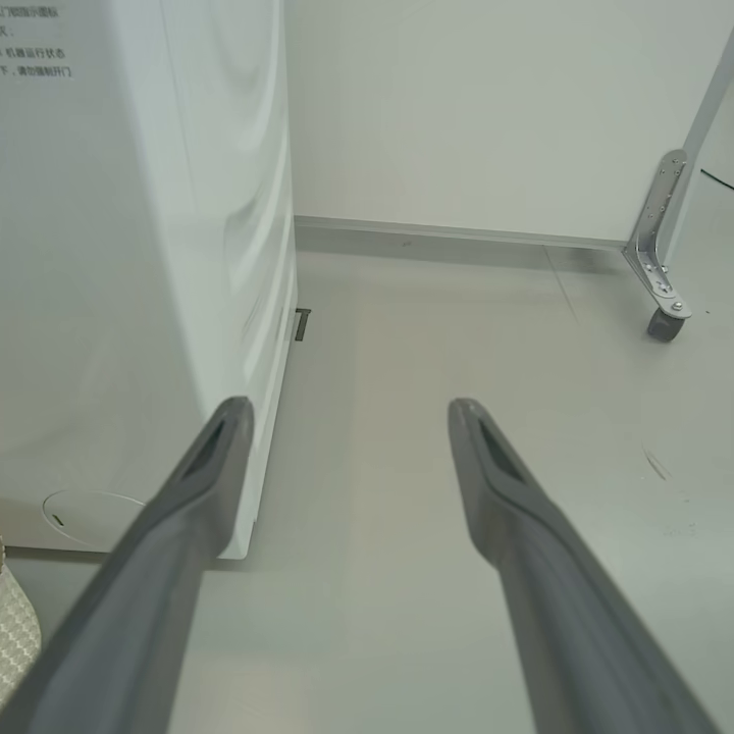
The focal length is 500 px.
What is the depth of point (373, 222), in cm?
82.4
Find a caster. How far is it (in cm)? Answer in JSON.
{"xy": [663, 327], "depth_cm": 73.9}
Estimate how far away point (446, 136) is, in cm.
72.2
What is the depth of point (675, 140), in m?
0.697
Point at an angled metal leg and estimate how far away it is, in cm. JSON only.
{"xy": [640, 251], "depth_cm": 81.2}
